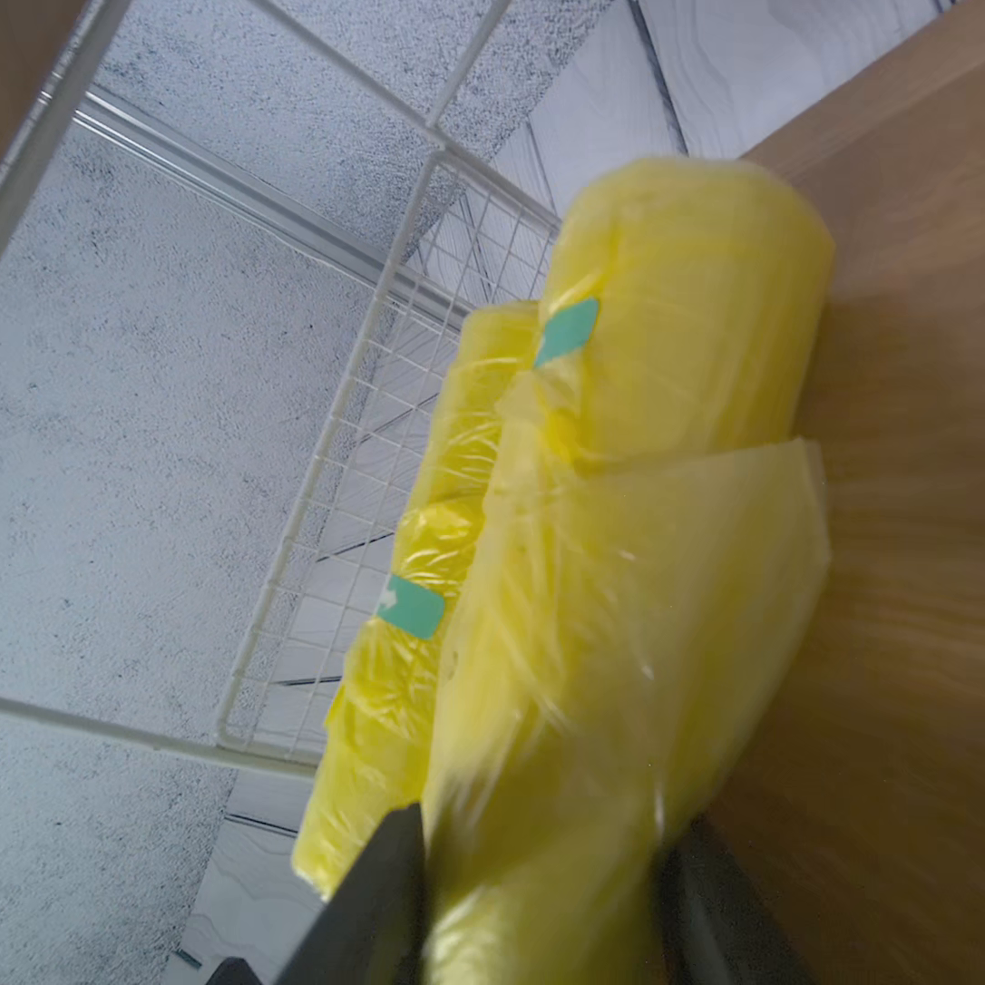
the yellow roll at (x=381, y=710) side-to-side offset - left 38 millimetres
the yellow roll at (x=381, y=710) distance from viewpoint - 134 millimetres
